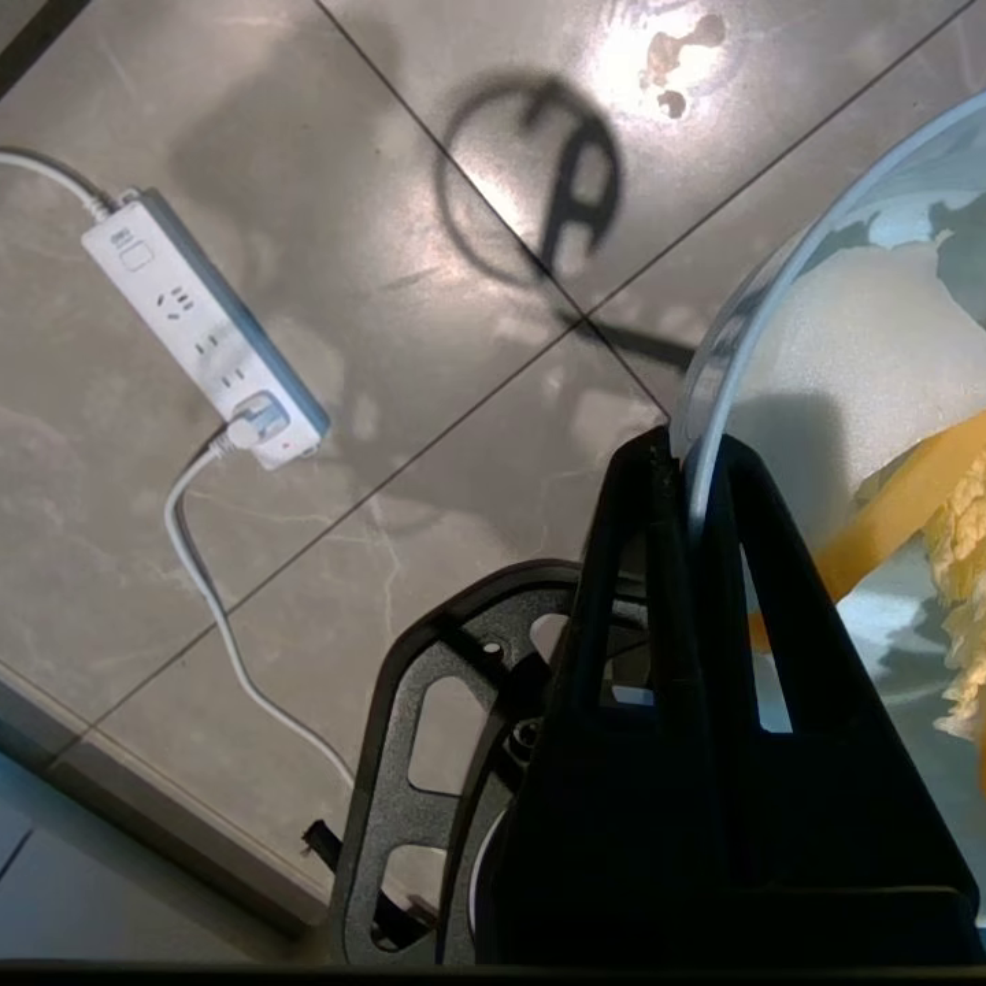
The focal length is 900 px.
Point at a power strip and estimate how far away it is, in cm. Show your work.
Pixel: (141, 244)
Edge pixels: (175, 358), (241, 304)
Size in the image = sqrt((241 - 175)^2 + (358 - 304)^2) = 85 px
True size ≈ 6.3 cm
Distance from the camera = focal length * true size / size in the image = 900 * 6.3 / 85 = 66.7 cm
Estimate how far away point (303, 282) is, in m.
0.69
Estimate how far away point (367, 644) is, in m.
0.83
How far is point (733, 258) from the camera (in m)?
0.70
